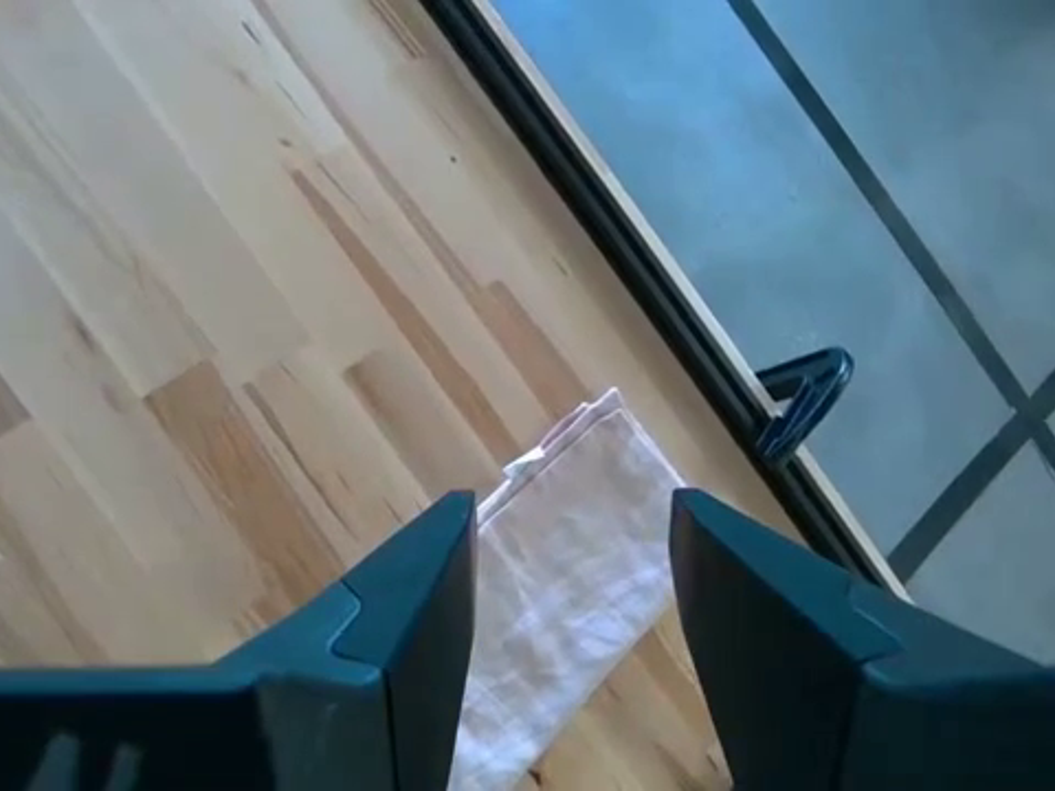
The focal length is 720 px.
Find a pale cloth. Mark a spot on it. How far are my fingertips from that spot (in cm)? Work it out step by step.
Where the fingertips would meet: at (583, 521), depth: about 10.9 cm
Pale cloth: at (572, 535), depth: about 41.5 cm
Forward = object depth - fingertip depth = 41.5 - 10.9 = 30.6 cm
Right of the fingertips: about 2.3 cm
Down from the fingertips: about 6.0 cm
Distance = sqrt(forward^2 + right^2 + down^2) = sqrt(30.6^2 + 2.3^2 + 6.0^2) = 31.3 cm
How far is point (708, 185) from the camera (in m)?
1.625
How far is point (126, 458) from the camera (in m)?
0.356
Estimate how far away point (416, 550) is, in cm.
8.2
